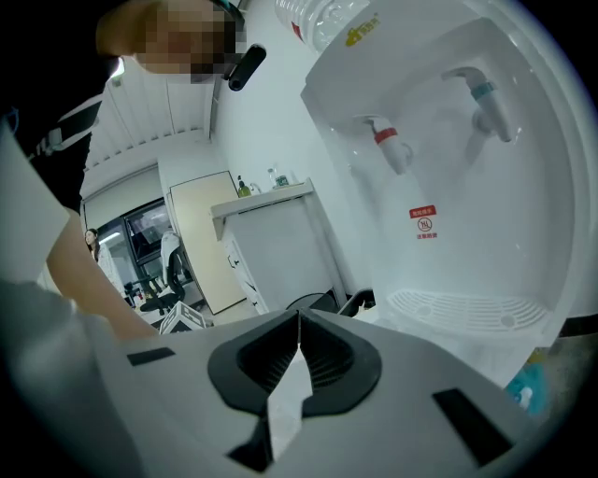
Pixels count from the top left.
### Please report the distance between the lens and the point at (x=357, y=261).
Roughly 0.652 meters

### the depth at the point at (x=342, y=337)?
Roughly 0.064 meters

### Report the depth value at the point at (x=306, y=245).
Roughly 0.721 meters

